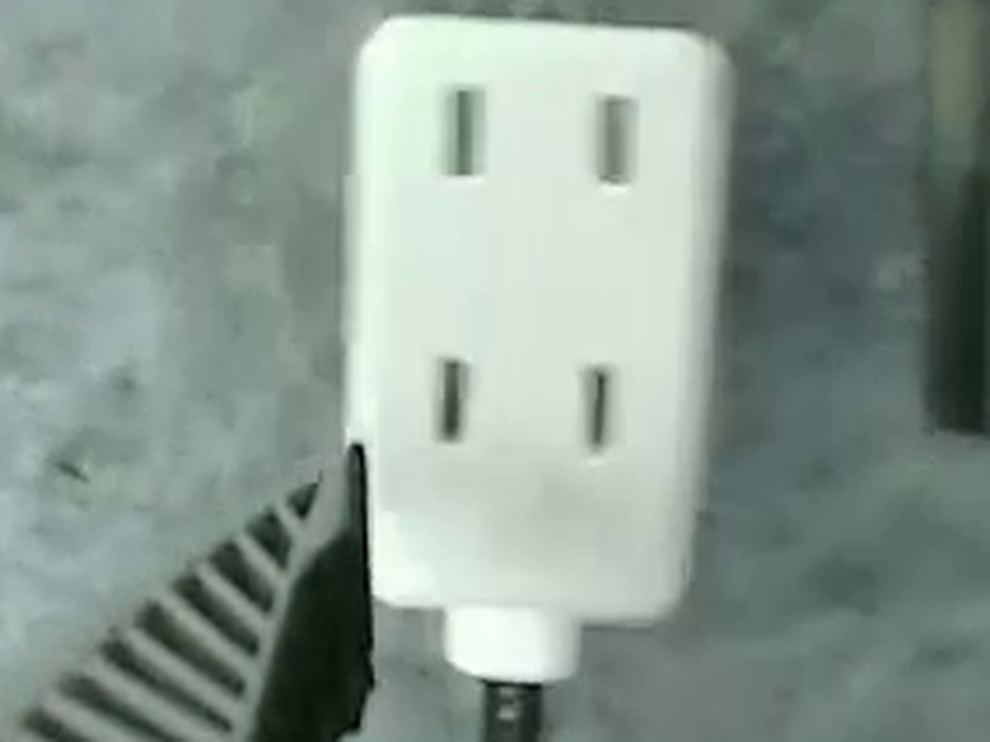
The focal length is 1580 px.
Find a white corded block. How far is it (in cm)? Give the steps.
Location: (536, 194)
Edges: (513, 676), (547, 22)
Span in the image = √((547 − 513)² + (676 − 22)²) = 655 px
True span ≈ 5.1 cm
Depth = focal length × true span ÷ span in the image = 1580 × 5.1 ÷ 655 = 12.3 cm
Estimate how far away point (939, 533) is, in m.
0.137
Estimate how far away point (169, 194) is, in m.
0.133
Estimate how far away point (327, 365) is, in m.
0.135
